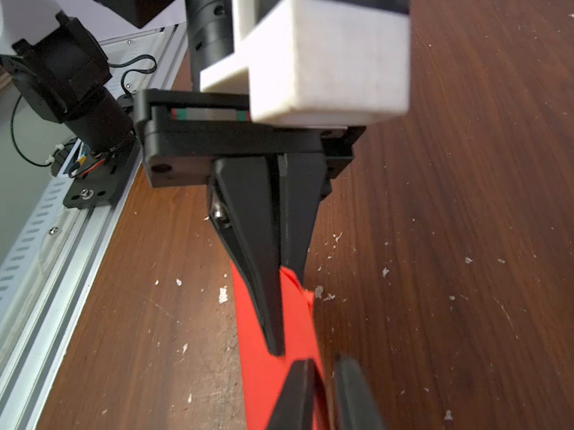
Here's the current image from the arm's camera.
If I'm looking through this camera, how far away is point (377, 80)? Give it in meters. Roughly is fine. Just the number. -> 0.07
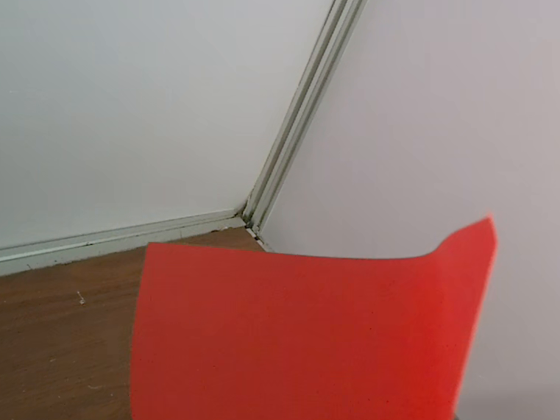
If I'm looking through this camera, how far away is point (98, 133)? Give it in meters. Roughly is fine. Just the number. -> 0.68
